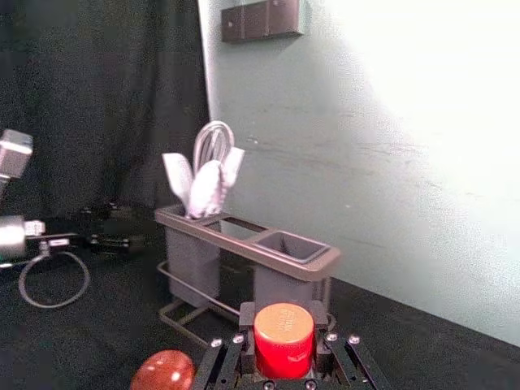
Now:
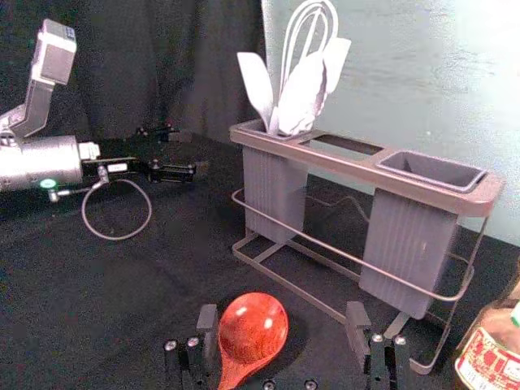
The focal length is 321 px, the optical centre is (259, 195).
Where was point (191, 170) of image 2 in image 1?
[126, 243]
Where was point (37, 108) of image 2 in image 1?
out of view
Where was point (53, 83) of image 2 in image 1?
[8, 177]
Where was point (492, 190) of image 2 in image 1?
[326, 261]
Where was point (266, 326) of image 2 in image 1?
[173, 378]
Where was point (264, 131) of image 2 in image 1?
[182, 213]
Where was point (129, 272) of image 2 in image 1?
[59, 338]
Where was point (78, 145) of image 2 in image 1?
[24, 223]
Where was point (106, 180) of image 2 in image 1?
[47, 254]
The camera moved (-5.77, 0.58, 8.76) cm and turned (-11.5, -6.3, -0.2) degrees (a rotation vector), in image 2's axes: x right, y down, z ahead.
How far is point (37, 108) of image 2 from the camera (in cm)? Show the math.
In image 1: out of view, so can't triangulate
Estimated depth ≈ 30.3 cm
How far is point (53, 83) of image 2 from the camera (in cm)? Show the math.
In image 1: (8, 177)
Lens distortion: small
With the camera's turn undone = (8, 177) rotated by (11.5, 6.3, 0.2) degrees = (54, 114)
Disparity in y = 114 - 83 = 31 px
Pixels from centre = 114 - 195 = -81 px
Depth = (focal length · move down - pixels from centre · move ahead) / disparity = (321 · 0.58 - (-81) · 8.76) / 31 = (186.18 - (-709.56)) / 31 = 895.74 / 31 = 28.9 cm
